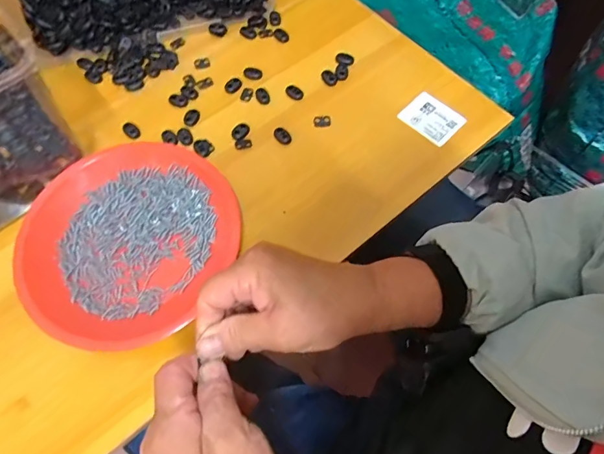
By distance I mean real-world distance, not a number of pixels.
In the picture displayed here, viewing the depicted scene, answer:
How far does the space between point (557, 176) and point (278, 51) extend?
70.1 cm

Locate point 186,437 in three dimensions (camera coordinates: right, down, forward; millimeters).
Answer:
(-64, 116, 227)

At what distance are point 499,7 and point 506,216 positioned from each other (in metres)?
0.716

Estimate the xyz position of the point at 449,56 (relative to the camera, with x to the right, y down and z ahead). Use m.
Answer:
(0.283, -0.328, 0.788)

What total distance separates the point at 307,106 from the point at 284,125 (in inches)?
1.43

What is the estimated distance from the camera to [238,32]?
0.503 meters

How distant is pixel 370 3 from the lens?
0.834 m

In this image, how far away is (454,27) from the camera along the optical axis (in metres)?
0.829

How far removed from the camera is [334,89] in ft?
1.516

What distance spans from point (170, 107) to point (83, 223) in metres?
0.156

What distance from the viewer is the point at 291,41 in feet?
1.602

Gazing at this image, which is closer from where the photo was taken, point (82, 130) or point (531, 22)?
point (82, 130)

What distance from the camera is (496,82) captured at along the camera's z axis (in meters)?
0.789

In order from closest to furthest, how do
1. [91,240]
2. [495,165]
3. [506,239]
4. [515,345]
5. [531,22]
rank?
[515,345]
[506,239]
[91,240]
[531,22]
[495,165]

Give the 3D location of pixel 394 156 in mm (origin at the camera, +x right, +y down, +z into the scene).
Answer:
(98, -75, 436)

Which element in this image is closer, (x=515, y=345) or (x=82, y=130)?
(x=515, y=345)

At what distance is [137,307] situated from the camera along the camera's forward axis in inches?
14.24

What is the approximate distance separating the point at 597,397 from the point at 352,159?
0.300 meters

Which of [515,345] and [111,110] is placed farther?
[111,110]

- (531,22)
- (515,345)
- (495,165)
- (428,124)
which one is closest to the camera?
(515,345)

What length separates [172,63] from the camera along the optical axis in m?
0.476

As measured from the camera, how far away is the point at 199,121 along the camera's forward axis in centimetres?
44.6

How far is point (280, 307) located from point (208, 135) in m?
0.254
